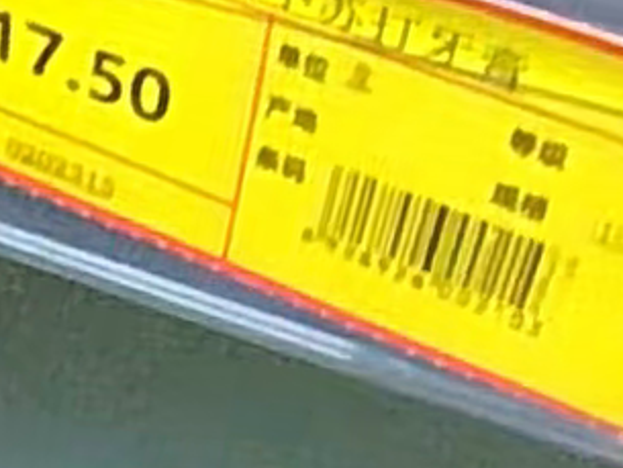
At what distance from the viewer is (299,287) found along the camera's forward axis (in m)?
0.144

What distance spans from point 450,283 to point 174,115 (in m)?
0.031

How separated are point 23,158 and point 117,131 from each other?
1.3cm

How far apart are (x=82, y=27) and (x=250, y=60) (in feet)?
0.058

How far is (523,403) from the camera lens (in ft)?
0.462

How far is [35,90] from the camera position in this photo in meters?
0.145

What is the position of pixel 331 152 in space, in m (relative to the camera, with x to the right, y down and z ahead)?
(0.002, -0.008, 0.135)

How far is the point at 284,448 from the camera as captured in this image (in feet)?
1.241

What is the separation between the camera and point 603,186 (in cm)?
12.6

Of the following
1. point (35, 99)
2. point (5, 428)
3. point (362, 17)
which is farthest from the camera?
point (5, 428)

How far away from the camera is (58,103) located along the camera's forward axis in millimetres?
145

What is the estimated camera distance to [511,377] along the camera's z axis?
140 mm

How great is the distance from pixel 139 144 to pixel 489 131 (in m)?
0.036

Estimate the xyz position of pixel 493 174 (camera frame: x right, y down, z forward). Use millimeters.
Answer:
(16, -5, 129)

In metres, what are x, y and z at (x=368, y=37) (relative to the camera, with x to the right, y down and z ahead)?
(0.005, -0.017, 0.126)

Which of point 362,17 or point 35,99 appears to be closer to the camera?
point 362,17

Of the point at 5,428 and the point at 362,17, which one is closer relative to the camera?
the point at 362,17

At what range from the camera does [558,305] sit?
0.440 ft

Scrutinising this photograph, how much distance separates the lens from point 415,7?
121mm

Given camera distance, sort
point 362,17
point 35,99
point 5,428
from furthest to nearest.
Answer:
1. point 5,428
2. point 35,99
3. point 362,17

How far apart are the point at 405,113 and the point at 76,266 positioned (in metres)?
0.043
